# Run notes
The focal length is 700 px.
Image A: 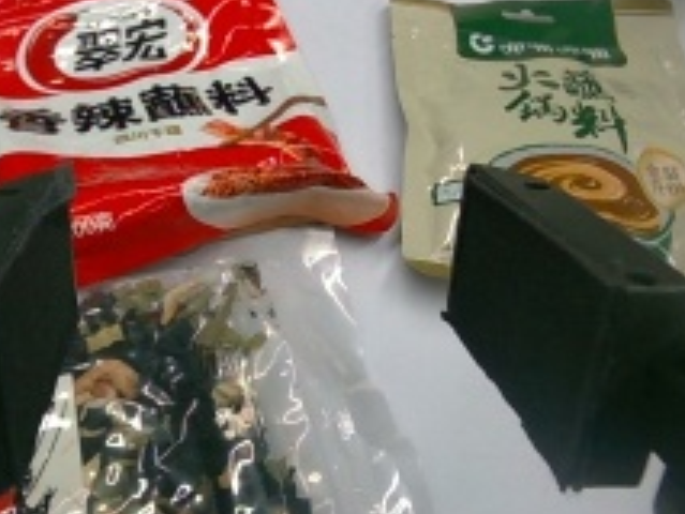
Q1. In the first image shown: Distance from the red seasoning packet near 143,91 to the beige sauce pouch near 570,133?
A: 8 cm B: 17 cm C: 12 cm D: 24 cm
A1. B

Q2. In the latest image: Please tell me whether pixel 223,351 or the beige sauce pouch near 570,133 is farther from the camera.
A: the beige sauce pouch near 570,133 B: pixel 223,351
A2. A

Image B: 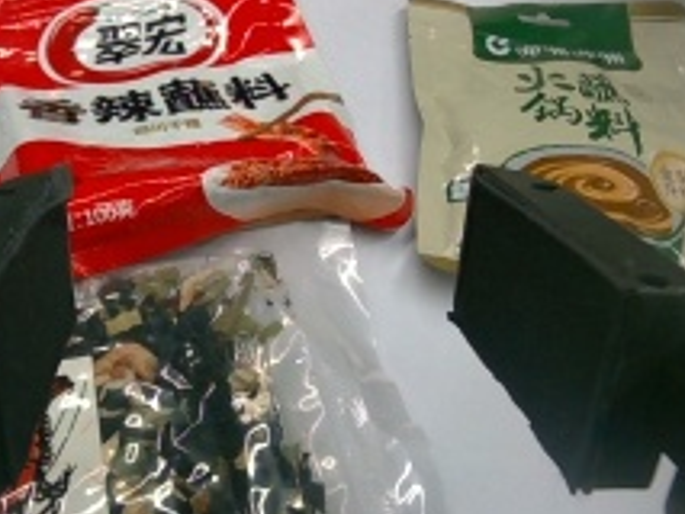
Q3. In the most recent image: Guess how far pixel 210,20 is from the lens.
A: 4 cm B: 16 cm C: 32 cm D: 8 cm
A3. C

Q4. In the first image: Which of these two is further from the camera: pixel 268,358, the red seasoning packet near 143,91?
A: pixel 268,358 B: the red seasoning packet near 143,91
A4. B

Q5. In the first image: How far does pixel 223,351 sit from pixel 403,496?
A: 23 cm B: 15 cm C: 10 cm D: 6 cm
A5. D

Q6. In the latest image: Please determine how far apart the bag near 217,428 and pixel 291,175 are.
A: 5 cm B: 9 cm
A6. B

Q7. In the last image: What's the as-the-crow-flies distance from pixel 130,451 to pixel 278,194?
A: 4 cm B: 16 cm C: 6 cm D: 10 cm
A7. D

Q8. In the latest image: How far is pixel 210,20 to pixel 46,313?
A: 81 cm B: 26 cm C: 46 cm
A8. B

